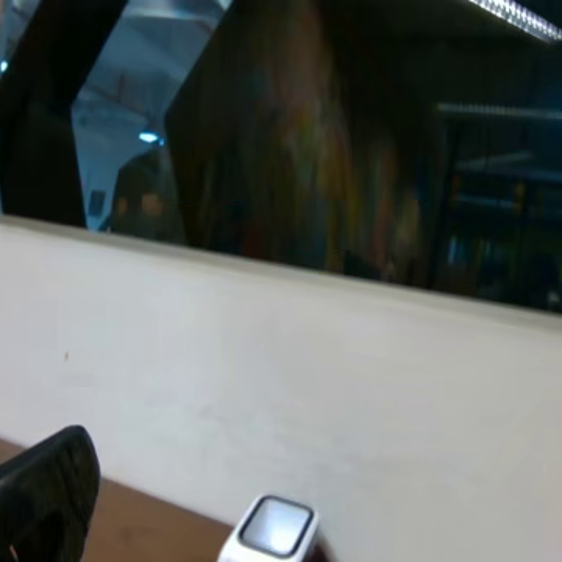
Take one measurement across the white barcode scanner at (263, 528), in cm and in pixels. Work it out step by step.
Actual span ≈ 9.3 cm
Edge pixels: (234, 528), (316, 528)
Span in the image = 316 - 234 = 82 px
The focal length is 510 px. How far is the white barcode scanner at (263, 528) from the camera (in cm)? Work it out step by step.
Depth = focal length × actual span / span in the image = 510 × 9.3 / 82 = 57.8 cm
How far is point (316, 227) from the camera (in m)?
0.726
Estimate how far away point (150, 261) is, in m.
0.783
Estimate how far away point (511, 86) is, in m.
0.649
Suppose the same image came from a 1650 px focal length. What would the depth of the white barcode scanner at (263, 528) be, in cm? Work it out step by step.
Depth = focal length × actual span / span in the image = 1650 × 9.3 / 82 = 187.1 cm
